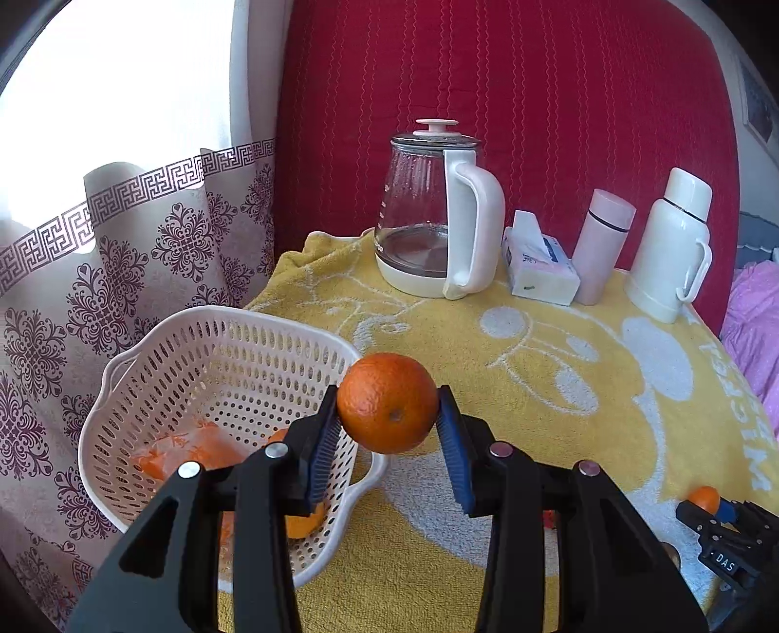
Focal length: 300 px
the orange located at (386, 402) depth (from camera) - 10 cm.
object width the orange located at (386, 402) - 4 cm.
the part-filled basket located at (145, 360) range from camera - 16 cm.
